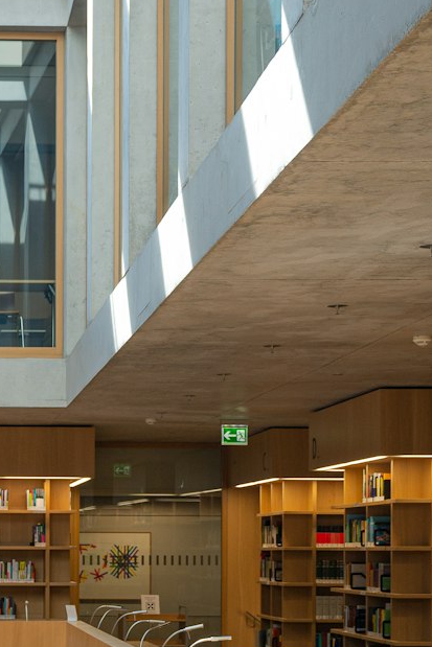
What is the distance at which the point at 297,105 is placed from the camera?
3.98 m

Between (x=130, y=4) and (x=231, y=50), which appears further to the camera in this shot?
(x=130, y=4)

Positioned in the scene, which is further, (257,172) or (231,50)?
(231,50)

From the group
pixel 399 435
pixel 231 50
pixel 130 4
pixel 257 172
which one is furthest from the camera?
pixel 399 435

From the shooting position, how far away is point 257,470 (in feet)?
45.7

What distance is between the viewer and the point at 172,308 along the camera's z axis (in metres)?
6.70

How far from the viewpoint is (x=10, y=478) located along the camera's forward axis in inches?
497

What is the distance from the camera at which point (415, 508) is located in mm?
10212

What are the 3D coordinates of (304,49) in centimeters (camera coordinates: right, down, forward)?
(23, -71, 391)

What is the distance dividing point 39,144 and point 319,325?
5430 millimetres

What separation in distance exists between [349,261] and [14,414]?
267 inches

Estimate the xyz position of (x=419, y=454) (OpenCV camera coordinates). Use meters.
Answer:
(1.41, 0.90, 10.03)

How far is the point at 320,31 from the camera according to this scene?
12.3 ft

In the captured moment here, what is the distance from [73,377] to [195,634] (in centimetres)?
422

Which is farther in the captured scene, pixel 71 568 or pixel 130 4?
pixel 71 568

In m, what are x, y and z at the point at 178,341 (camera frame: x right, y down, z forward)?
(-0.20, 0.10, 7.73)

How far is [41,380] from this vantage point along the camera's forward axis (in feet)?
37.8

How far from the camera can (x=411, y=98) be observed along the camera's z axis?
3512 mm

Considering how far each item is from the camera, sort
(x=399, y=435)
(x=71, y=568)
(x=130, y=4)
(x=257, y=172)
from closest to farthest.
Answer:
(x=257, y=172) → (x=130, y=4) → (x=399, y=435) → (x=71, y=568)

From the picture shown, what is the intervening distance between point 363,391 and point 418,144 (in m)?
6.63

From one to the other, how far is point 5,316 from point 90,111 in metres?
2.68

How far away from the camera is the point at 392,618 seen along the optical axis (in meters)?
10.1

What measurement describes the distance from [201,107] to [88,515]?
9798mm
